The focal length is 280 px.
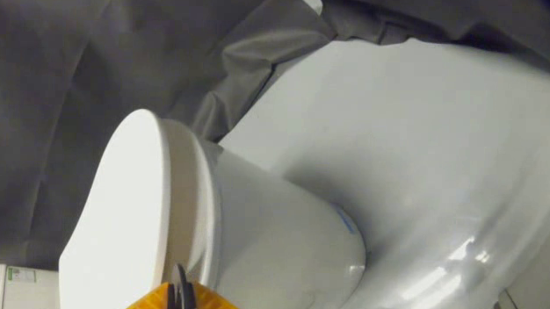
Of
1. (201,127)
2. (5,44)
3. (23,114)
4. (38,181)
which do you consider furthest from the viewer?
(201,127)

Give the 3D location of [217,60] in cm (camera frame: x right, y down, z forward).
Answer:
(-18.1, -38.2, 93.3)

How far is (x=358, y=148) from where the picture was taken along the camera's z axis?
62.0cm

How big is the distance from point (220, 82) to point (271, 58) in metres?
0.221

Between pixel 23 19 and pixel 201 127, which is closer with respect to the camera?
pixel 23 19

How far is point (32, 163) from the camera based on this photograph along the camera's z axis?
0.701 metres

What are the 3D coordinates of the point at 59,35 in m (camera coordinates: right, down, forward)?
(-0.607, -0.446, 0.601)

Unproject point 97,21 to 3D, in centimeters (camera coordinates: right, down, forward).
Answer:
(-49.5, -49.2, 64.9)

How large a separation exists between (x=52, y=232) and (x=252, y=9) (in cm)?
125.1

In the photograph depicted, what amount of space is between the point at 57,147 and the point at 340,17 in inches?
41.27

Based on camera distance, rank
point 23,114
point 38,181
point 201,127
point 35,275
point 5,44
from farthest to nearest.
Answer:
point 201,127 > point 38,181 > point 23,114 > point 5,44 > point 35,275

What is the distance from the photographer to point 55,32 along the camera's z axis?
0.588 meters

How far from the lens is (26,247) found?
77.7 cm

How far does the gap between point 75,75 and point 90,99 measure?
0.110 meters

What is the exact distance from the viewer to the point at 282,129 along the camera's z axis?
853 millimetres

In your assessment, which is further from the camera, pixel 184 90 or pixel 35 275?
pixel 184 90

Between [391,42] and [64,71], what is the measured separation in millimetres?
953

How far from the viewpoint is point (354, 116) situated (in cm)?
66.4

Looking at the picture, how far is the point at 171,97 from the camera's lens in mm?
946

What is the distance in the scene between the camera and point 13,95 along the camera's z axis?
22.50 inches

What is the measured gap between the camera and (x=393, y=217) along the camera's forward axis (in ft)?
1.594

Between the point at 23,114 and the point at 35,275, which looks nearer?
the point at 35,275

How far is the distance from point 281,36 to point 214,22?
224 mm
